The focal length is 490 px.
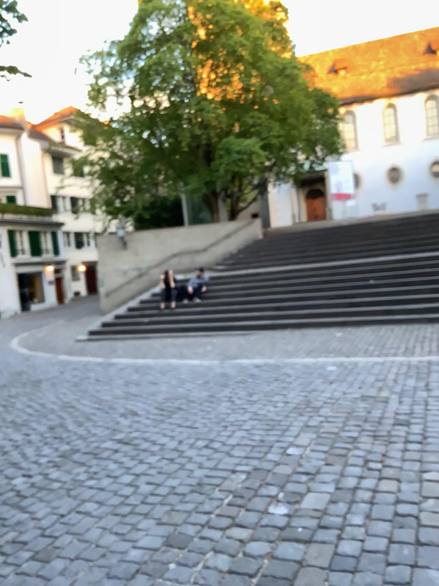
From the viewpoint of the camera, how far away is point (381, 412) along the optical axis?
14.4 feet

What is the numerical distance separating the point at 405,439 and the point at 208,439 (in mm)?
1553

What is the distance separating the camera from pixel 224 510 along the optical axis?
2.89m

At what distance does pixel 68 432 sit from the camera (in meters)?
4.74

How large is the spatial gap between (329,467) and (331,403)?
1.54 m

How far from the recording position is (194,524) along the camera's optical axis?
9.05ft

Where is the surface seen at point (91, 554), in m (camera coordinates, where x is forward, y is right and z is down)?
(2.58, -0.66, 1.40)

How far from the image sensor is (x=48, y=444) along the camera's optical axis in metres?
4.48

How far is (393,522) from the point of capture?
2.57 meters

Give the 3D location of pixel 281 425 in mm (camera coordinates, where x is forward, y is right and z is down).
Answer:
(4301, 547, 1212)

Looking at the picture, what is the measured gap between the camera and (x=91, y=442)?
4398 mm

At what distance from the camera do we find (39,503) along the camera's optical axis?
325cm

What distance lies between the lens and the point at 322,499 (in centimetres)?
289

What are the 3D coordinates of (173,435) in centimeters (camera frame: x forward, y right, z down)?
(435, -39, 131)
